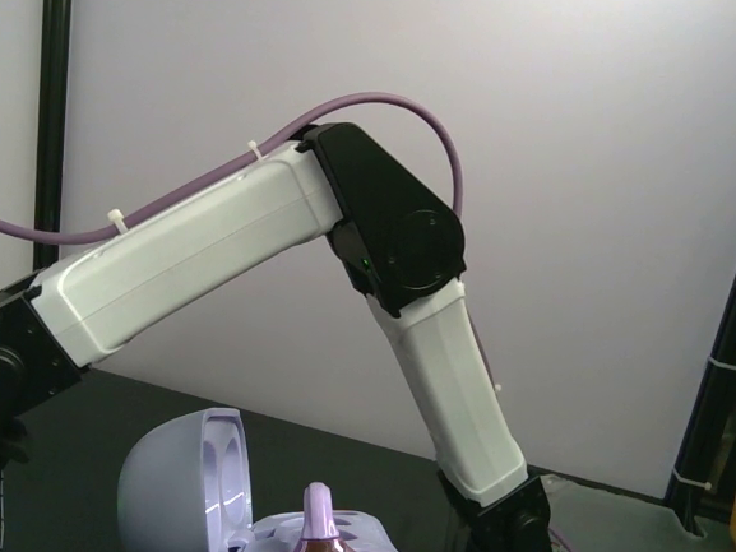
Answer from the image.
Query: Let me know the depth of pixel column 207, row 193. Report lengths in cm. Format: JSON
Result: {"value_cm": 30.9}
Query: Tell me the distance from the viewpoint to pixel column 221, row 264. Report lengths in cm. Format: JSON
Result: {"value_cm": 31.4}
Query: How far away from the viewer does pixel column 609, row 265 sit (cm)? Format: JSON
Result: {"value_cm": 74.3}
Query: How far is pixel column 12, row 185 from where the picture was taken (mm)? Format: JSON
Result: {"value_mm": 810}
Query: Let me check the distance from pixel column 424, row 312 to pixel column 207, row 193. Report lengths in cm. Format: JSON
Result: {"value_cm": 15.7}
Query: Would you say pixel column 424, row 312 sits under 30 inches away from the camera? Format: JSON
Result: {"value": true}
